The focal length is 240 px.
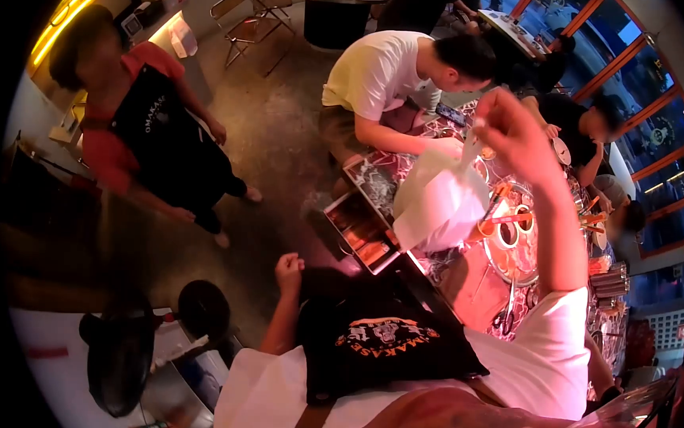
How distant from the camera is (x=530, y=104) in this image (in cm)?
97.8

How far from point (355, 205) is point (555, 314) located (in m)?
0.725

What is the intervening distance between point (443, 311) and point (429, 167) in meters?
0.564

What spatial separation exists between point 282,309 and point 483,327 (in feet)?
2.190

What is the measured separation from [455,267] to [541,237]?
0.498 meters

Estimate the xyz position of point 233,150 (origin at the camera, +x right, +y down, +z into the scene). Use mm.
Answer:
(-834, -476, 1672)

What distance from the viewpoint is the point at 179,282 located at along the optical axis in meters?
1.365

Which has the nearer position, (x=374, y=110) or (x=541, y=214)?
(x=541, y=214)

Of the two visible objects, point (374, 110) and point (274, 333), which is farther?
point (374, 110)

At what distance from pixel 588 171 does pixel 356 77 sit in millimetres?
1521

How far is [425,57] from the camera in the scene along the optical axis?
2.204ft

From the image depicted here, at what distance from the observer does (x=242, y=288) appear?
1.462 m

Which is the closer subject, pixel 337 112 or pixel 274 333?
pixel 274 333

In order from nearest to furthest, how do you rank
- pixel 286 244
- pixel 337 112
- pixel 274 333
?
pixel 274 333, pixel 337 112, pixel 286 244

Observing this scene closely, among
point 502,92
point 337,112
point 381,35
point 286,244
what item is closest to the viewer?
point 502,92

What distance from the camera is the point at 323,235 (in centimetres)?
155.5

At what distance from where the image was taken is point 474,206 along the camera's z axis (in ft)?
1.116

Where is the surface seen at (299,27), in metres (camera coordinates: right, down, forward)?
(-0.509, -1.932, 1.960)

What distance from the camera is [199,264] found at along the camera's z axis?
1.425m

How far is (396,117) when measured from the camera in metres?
1.151

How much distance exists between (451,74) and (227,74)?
196.8 centimetres

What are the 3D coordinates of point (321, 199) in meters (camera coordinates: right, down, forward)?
(-0.138, -0.096, 1.608)

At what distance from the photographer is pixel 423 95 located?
101.6 cm
